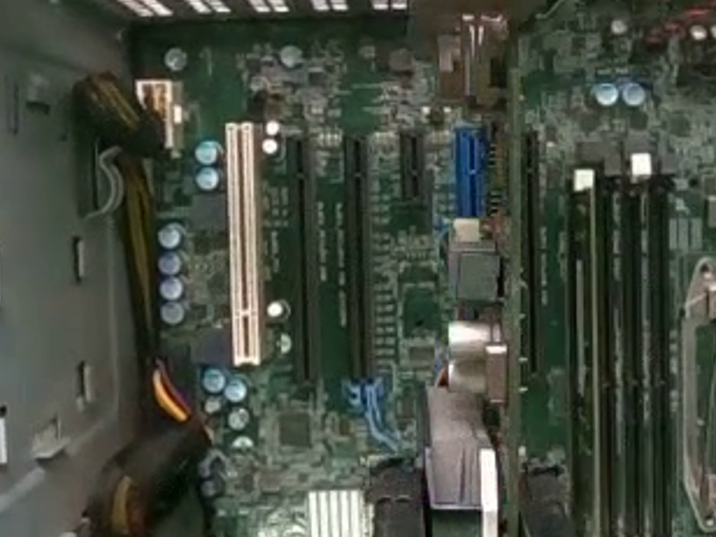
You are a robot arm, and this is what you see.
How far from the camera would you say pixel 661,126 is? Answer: 13.0 inches
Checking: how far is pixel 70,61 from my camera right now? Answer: 11.0 inches
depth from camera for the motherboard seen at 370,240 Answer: 13.3 inches
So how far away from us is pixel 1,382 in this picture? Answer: 9.0 inches
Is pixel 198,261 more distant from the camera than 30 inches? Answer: no
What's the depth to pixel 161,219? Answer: 13.4 inches
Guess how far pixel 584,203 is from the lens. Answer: 12.4 inches
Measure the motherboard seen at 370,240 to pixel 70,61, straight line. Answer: 4.7 inches
